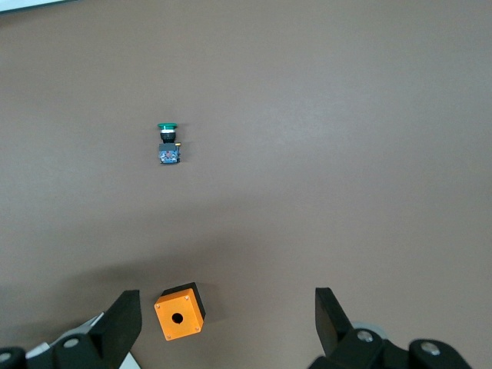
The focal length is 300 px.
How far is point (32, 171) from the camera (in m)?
0.615
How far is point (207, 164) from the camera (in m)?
0.604
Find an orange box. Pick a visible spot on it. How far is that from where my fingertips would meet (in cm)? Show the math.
Where the fingertips would meet: pixel (228, 294), depth ≈ 16.4 cm
Orange box: pixel (180, 310), depth ≈ 56.9 cm
Ahead = object depth − fingertip depth = 56.9 − 16.4 = 40.5 cm
Right of the fingertips ≈ -11.9 cm
Down from the fingertips ≈ 18.1 cm
Straight-line distance = √(ahead² + right² + down²) = √(40.5² + (-11.9)² + 18.1²) = 45.9 cm
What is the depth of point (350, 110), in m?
0.584
